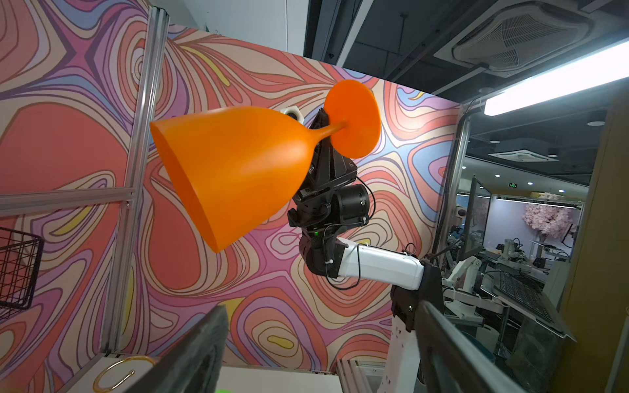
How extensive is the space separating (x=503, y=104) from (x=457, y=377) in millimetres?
791

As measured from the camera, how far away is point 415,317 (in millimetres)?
96

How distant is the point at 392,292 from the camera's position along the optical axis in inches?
18.41

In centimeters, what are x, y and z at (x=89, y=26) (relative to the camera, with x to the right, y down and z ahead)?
(-49.4, -33.9, 47.6)

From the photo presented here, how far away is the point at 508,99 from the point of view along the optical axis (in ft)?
1.99

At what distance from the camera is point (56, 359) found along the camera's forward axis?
1.721 ft

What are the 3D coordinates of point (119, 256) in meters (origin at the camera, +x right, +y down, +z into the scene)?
(-0.592, 0.177, 0.657)

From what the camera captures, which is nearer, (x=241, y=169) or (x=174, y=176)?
(x=241, y=169)

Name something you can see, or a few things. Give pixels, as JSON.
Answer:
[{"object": "held glass", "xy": [238, 171]}]

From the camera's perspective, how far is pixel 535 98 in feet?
1.80

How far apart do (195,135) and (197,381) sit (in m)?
0.10

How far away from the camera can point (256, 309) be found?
0.74 m

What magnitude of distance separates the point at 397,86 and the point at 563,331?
0.75m

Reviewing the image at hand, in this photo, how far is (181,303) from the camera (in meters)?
0.71

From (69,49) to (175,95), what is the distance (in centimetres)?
23.3

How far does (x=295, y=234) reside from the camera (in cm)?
73.5

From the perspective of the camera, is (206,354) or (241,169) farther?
(241,169)

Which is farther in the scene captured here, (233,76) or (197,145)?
(233,76)
